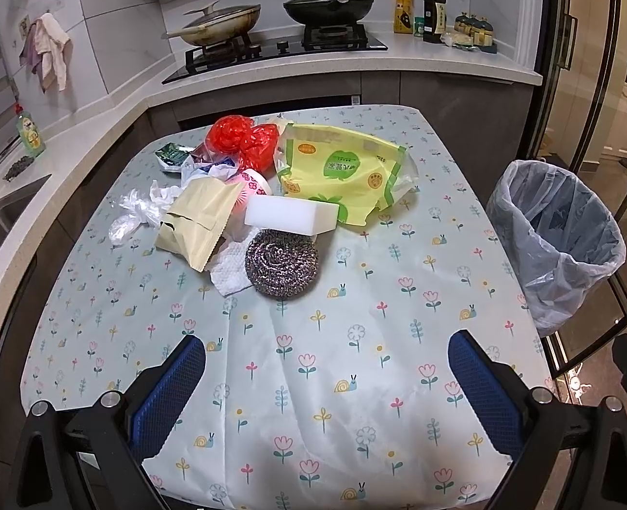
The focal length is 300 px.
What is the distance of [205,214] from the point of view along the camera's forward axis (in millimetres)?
310

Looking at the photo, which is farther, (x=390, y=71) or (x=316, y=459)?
(x=390, y=71)

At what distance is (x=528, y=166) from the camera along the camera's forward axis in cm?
40.7

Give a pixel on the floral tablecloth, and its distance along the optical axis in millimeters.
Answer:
(323, 368), 253 millimeters

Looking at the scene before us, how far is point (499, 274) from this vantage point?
0.288m

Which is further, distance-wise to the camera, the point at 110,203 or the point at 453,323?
the point at 110,203

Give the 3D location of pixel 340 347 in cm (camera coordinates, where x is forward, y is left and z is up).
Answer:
(26.4, -2.4, -8.5)

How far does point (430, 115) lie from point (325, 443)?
3.089 ft

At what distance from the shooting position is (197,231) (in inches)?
12.03

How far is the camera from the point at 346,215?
34.9cm

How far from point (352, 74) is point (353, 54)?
7.3 centimetres

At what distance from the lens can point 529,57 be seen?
66.1 cm

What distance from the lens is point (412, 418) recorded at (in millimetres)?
213

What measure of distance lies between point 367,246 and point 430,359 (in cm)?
14.7

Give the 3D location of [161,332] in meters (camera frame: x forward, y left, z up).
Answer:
(0.296, 0.170, -0.087)

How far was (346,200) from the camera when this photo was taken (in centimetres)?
35.0

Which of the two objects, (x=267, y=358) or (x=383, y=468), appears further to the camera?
(x=267, y=358)

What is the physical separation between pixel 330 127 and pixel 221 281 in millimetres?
218
